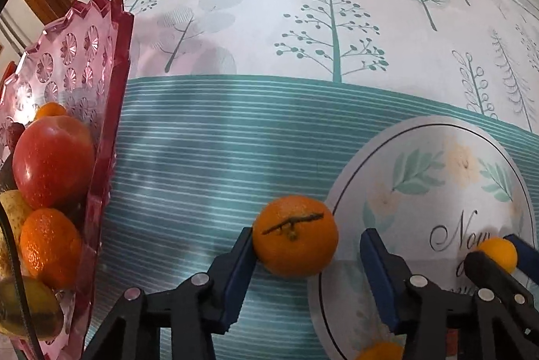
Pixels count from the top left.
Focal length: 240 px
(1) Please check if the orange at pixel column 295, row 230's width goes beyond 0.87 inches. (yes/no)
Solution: Yes
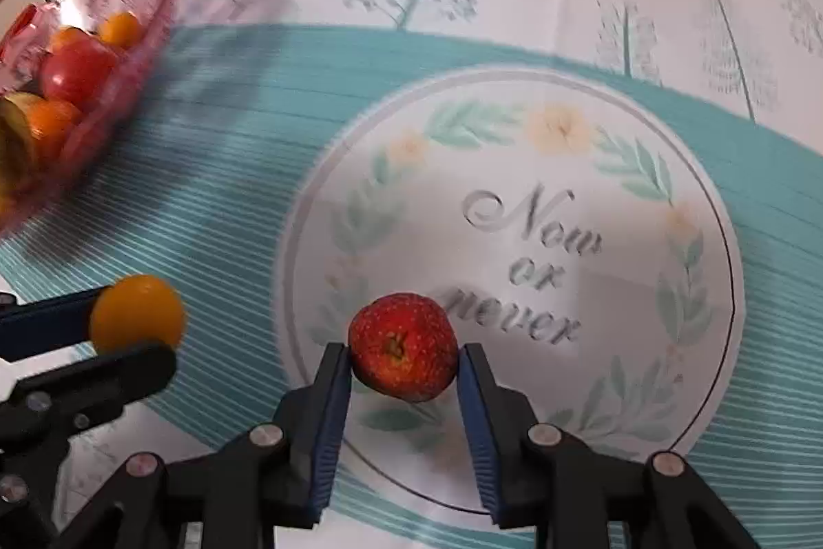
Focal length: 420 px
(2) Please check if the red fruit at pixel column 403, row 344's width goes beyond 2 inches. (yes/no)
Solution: No
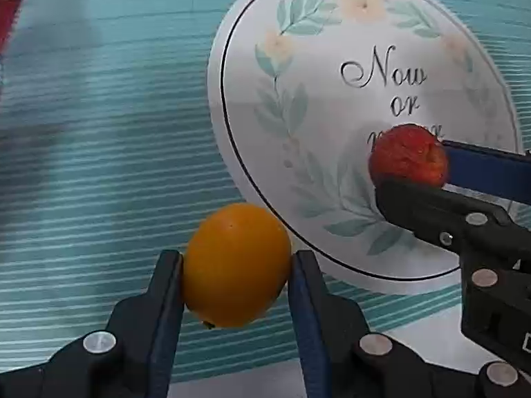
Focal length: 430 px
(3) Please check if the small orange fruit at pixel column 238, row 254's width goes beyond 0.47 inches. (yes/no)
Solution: Yes
